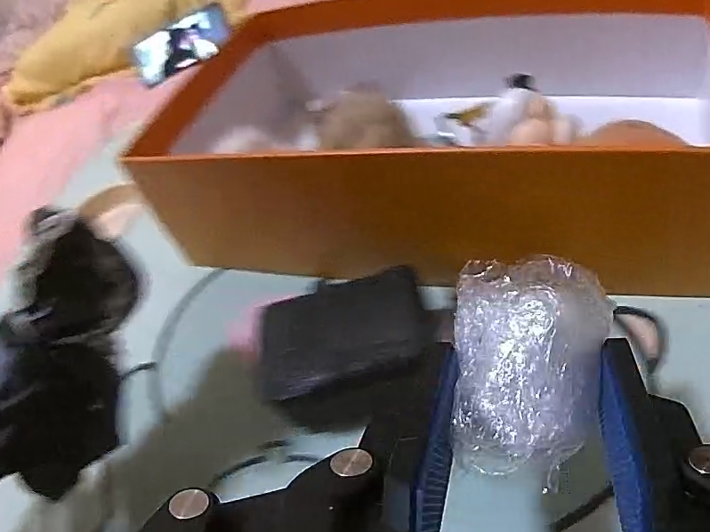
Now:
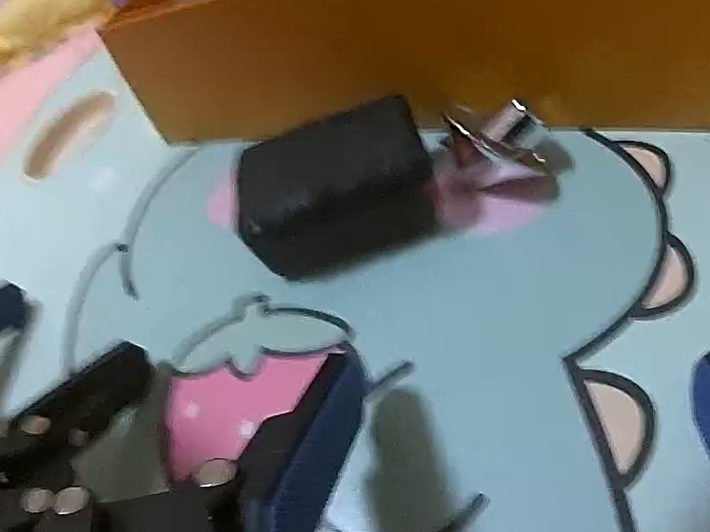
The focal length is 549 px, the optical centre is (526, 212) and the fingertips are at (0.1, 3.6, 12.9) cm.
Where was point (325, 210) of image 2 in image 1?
[339, 385]
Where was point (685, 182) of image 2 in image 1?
[678, 351]
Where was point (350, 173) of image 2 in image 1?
[361, 354]
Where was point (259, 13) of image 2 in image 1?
[275, 171]
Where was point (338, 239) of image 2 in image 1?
[351, 403]
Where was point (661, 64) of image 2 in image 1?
[657, 245]
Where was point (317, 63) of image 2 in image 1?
[331, 215]
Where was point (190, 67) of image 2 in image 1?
[209, 208]
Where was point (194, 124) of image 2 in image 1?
[214, 254]
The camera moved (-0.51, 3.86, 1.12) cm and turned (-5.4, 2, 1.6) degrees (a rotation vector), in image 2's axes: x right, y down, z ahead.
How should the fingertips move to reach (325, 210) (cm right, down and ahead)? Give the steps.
In image 1: (339, 385)
Lens distortion: too large to triangulate
Depth by eye ≈ 13.9 cm
Right of the camera ≈ -5.4 cm
Down from the camera ≈ 0.0 cm
Offset = (right, down, depth) − fingertips = (-5.4, 0.0, 13.9) − (0.1, 3.6, 12.9) = (-5.5, -3.6, 1.0) cm
Between the fingers? no
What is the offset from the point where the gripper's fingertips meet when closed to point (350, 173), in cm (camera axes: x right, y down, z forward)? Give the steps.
In image 1: (361, 354)
Lens distortion: too large to triangulate
Depth by eye ≈ 14.1 cm
Right of the camera ≈ -4.7 cm
Down from the camera ≈ -1.0 cm
Offset = (right, down, depth) − fingertips = (-4.7, -1.0, 14.1) − (0.1, 3.6, 12.9) = (-4.8, -4.6, 1.2) cm
Between the fingers? no
